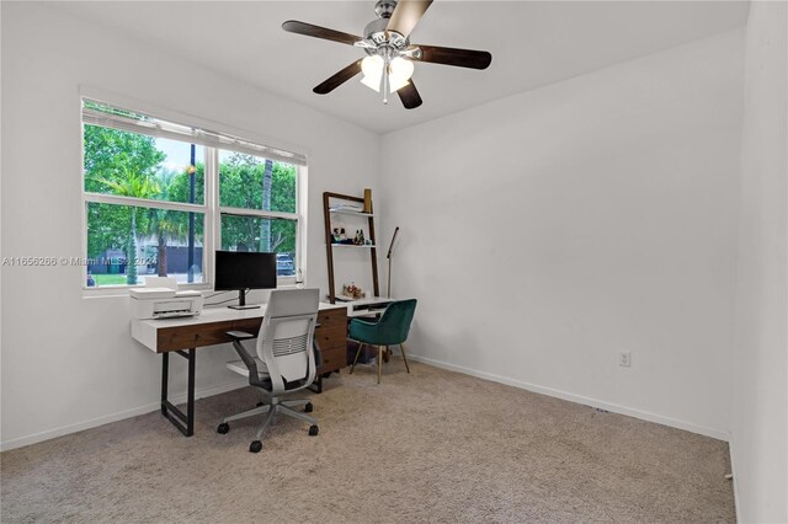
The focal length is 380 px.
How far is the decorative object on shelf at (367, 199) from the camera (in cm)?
461.7
